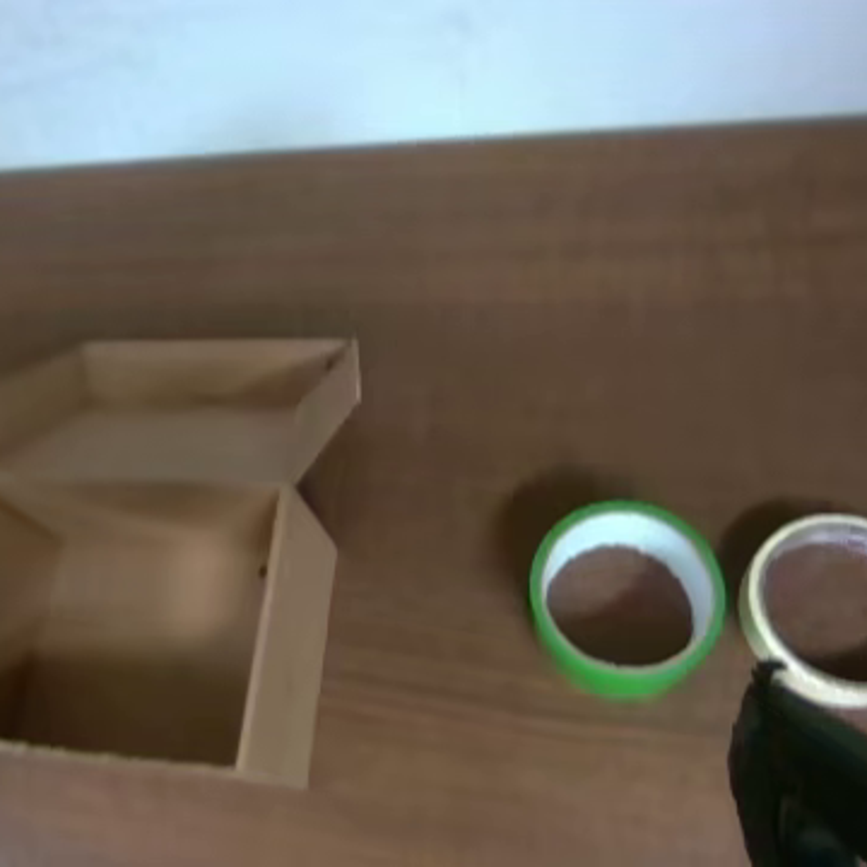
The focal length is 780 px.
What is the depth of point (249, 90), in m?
0.585
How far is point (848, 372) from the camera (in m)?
0.450
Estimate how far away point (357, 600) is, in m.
0.452
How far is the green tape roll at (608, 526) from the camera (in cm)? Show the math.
True size ~ 9.2 cm
Edge pixels: (558, 663), (693, 529)
Size in pixels = sqrt((693 - 558)**2 + (663 - 529)**2) = 190 px
Depth = focal length * true size / size in pixels = 780 * 9.2 / 190 = 37.8 cm
